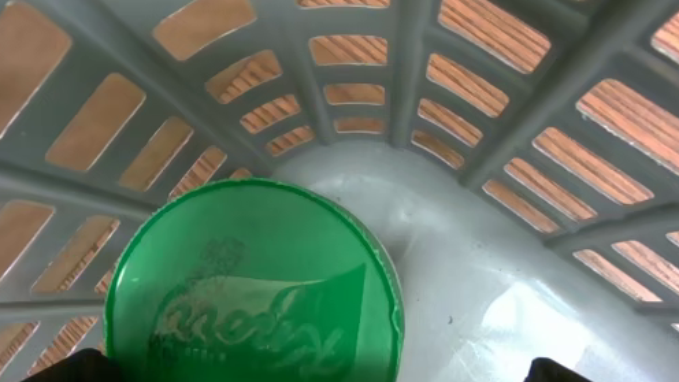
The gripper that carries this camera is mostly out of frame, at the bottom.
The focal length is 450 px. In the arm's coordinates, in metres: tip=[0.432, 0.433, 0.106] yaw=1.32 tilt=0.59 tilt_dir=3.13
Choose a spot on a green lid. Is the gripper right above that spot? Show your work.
Green lid: pixel (256, 330)
Where the gripper would land: (313, 377)
Gap right in the image ≈ -0.010 m
Gap up in the image ≈ 0.011 m
Image right, in the arm's axes = (cos(yaw), sin(yaw)) = (cos(1.32), sin(1.32)) = (0.248, 0.969)
Image up, in the arm's axes = (-sin(yaw), cos(yaw)) = (-0.969, 0.248)
Move = gap right * image right + gap up * image up = -0.010 * (0.248, 0.969) + 0.011 * (-0.969, 0.248) = (-0.013, -0.007) m
Goal = tip + move = (0.432, 0.433) + (-0.013, -0.007) = (0.419, 0.426) m
Distance to move = sqrt((-0.013)^2 + (-0.007)^2) = 0.015 m
Lined up (within 0.02 m)? 0.015 < 0.02, so yes
